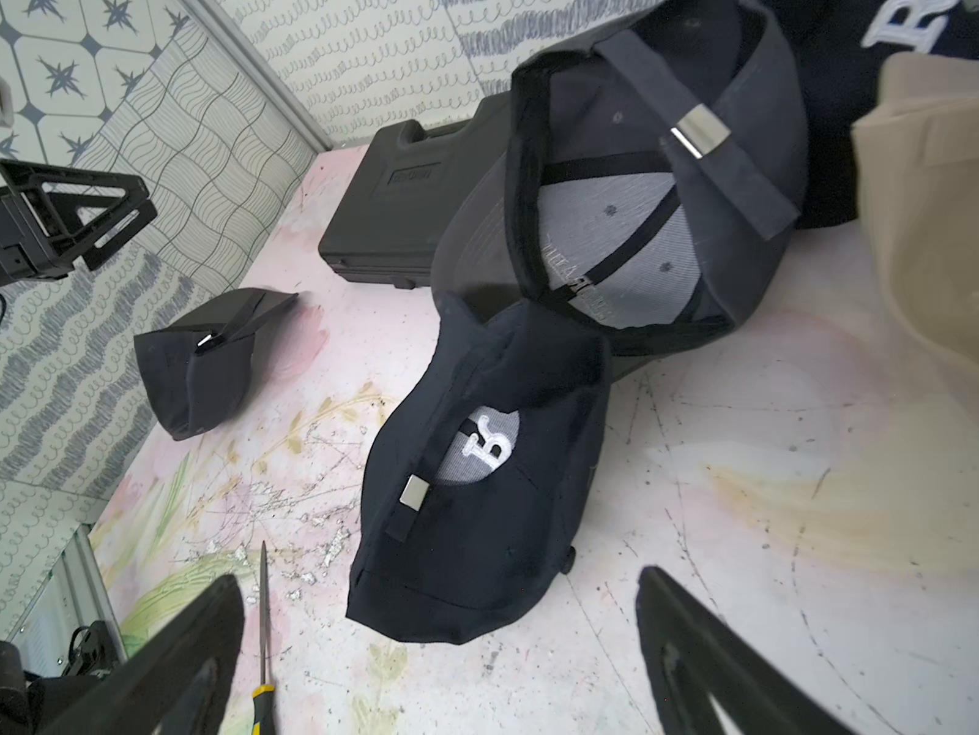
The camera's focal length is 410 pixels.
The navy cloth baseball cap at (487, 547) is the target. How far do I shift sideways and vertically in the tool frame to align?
right: 36 mm and down: 150 mm
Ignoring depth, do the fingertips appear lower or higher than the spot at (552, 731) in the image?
higher
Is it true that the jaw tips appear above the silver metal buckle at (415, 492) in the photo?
no
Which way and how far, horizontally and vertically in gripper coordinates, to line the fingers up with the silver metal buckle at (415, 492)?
left: 15 mm and down: 129 mm
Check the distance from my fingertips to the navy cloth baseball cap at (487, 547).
approximately 208 mm
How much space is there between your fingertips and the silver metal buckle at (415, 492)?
approximately 213 mm
